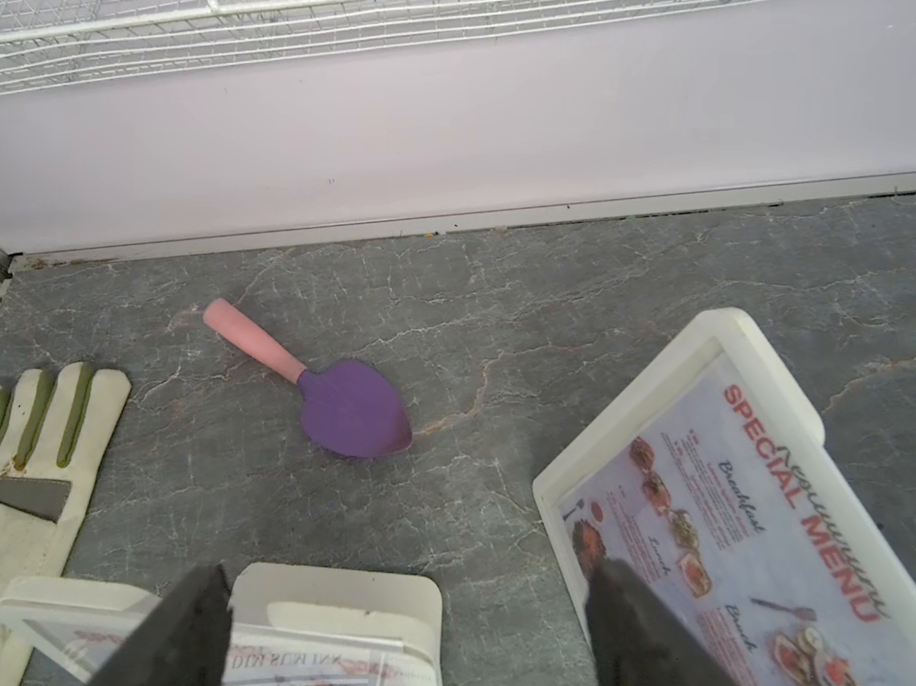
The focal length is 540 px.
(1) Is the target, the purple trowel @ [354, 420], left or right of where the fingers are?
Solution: left
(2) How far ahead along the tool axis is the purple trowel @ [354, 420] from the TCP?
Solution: 282 mm
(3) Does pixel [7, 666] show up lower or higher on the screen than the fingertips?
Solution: lower
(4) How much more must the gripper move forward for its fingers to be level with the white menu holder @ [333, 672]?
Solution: 49 mm
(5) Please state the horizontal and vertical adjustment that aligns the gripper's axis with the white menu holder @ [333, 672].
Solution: left 22 mm / down 107 mm
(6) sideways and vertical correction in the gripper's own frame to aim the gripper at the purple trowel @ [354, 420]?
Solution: left 33 mm / down 195 mm
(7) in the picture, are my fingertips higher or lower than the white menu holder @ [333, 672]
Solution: higher
